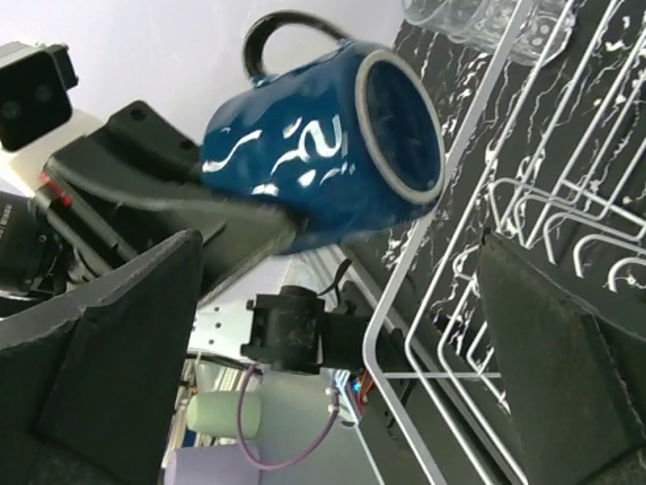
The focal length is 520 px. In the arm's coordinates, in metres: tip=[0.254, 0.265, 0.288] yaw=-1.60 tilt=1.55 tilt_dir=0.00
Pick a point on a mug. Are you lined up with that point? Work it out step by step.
Mug: at (311, 157)
Where the gripper would land if it went straight down: right of the image
Gap right in the image: about -0.018 m
Gap up in the image: about 0.045 m
Image right, in the arm's axes = (cos(yaw), sin(yaw)) = (cos(-1.60), sin(-1.60)) = (-0.029, -1.000)
Image up, in the arm's axes = (-sin(yaw), cos(yaw)) = (1.000, -0.029)
Move = gap right * image right + gap up * image up = -0.018 * (-0.029, -1.000) + 0.045 * (1.000, -0.029) = (0.046, 0.017) m
Goal = tip + move = (0.254, 0.265) + (0.046, 0.017) = (0.300, 0.282) m
Distance to move = sqrt(0.046^2 + 0.017^2) = 0.049 m
Lined up (within 0.02 m)? 0.049 >= 0.02, so no
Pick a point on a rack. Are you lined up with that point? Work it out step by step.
Rack: at (600, 183)
Where the gripper would land if it went straight down: right of the image
Gap right in the image: about -0.060 m
Gap up in the image: about 0.159 m
Image right, in the arm's axes = (cos(yaw), sin(yaw)) = (cos(-1.60), sin(-1.60)) = (-0.029, -1.000)
Image up, in the arm's axes = (-sin(yaw), cos(yaw)) = (1.000, -0.029)
Move = gap right * image right + gap up * image up = -0.060 * (-0.029, -1.000) + 0.159 * (1.000, -0.029) = (0.161, 0.055) m
Goal = tip + move = (0.254, 0.265) + (0.161, 0.055) = (0.415, 0.320) m
Distance to move = sqrt(0.161^2 + 0.055^2) = 0.170 m
Lined up (within 0.02 m)? 0.170 >= 0.02, so no
